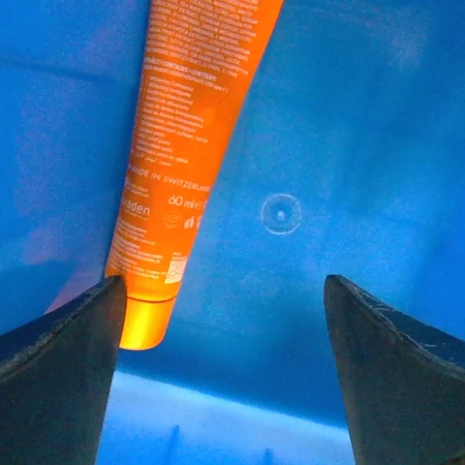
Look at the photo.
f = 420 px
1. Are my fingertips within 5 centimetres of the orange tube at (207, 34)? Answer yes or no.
no
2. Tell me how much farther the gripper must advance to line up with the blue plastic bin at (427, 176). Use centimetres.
about 3.8 centimetres
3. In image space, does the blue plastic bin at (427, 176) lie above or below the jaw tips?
above
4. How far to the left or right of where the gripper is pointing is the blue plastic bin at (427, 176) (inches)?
right by 3.1 inches
